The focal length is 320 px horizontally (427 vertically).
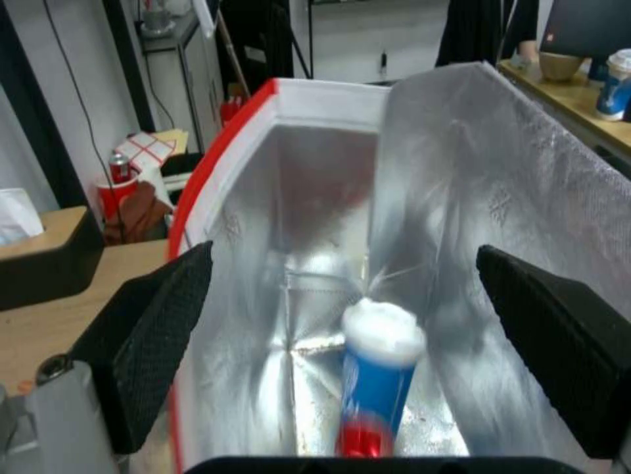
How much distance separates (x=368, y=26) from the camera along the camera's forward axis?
2671 millimetres

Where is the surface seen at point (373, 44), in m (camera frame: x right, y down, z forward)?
(0.493, -1.243, 2.752)

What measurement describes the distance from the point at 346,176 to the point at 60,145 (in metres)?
0.710

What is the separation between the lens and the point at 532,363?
3.61 inches

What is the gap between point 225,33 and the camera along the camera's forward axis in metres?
2.326

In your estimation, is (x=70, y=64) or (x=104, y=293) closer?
(x=104, y=293)

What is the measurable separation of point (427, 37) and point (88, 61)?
2.637 metres

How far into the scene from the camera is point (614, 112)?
0.908 meters

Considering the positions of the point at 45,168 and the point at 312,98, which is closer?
the point at 312,98

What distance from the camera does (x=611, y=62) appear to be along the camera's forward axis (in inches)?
34.52

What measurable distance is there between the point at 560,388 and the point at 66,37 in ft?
3.784

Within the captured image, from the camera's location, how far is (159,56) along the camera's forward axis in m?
1.459

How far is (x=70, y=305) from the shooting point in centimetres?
54.8

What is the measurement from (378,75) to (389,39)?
9.76 inches

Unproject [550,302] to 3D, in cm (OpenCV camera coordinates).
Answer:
(6.3, 1.3, 8.5)

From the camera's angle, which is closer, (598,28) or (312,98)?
(312,98)

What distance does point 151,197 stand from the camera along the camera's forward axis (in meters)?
0.964

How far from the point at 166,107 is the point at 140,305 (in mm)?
1702

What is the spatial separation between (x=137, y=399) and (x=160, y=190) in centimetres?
104.4

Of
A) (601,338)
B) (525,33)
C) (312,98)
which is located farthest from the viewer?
(525,33)

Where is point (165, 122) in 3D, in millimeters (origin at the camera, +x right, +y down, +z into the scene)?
(-724, -414, 1534)

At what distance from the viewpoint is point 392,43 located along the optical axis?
2.769 meters

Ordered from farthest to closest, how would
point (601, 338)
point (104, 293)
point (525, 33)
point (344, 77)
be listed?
point (344, 77)
point (525, 33)
point (104, 293)
point (601, 338)
